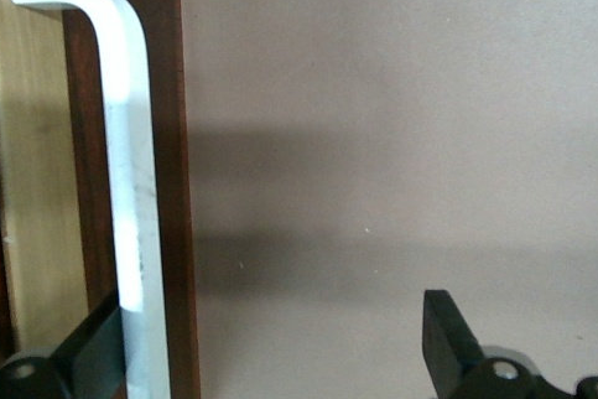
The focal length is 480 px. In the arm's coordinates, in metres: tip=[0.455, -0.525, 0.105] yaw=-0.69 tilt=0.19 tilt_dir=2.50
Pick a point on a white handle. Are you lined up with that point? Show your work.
White handle: at (112, 14)
Spot straight below the gripper: (334, 223)
Error right in the image ≈ -0.034 m
Error up in the image ≈ 0.098 m
Image right, in the arm's axes = (cos(yaw), sin(yaw)) = (cos(-0.69), sin(-0.69)) = (0.771, -0.637)
Image up, in the arm's axes = (-sin(yaw), cos(yaw)) = (0.637, 0.771)
Move = error right * image right + error up * image up = -0.034 * (0.771, -0.637) + 0.098 * (0.637, 0.771) = (0.036, 0.097) m
Goal = tip + move = (0.455, -0.525) + (0.036, 0.097) = (0.491, -0.428) m
Distance to move = sqrt(0.036^2 + 0.097^2) = 0.103 m
Lined up (within 0.02 m)? 0.103 >= 0.02, so no
